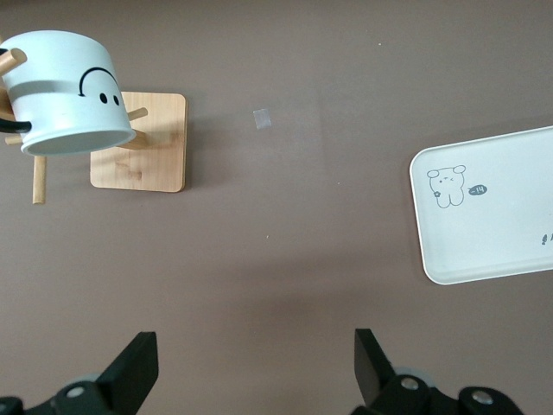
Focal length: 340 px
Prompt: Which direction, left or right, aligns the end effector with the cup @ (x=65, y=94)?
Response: left

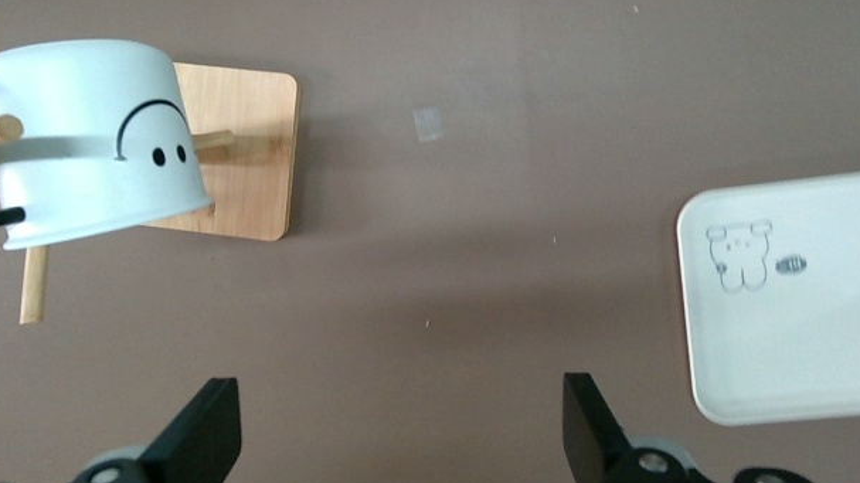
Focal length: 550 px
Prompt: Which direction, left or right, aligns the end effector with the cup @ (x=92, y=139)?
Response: left

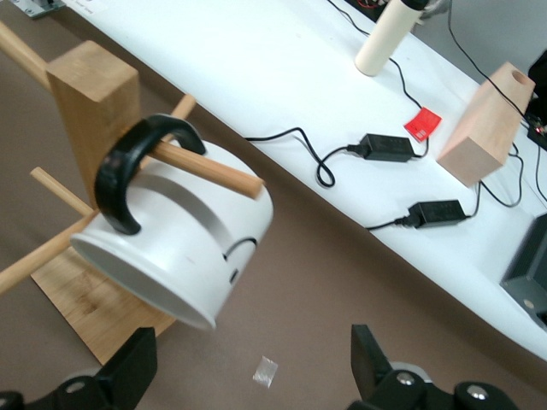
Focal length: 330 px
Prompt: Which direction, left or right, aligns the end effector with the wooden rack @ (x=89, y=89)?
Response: left

